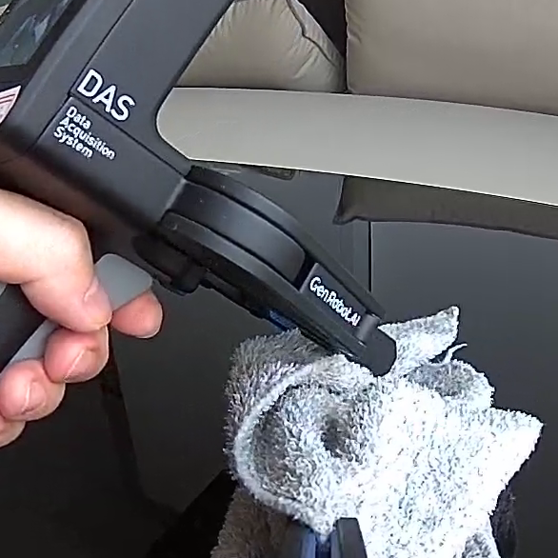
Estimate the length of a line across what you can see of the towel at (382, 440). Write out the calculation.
True span ≈ 8.1 cm
Edges: (225, 419), (525, 459)
Span in the image = √((525 - 225)² + (459 - 419)²) = 303 px
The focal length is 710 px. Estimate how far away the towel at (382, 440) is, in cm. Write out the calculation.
Depth = focal length × true span / span in the image = 710 × 8.1 / 303 = 19.0 cm
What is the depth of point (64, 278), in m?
0.18
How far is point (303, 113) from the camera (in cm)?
111.1
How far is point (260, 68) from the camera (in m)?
1.33
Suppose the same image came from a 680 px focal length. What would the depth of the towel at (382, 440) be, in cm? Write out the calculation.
Depth = focal length × true span / span in the image = 680 × 8.1 / 303 = 18.2 cm
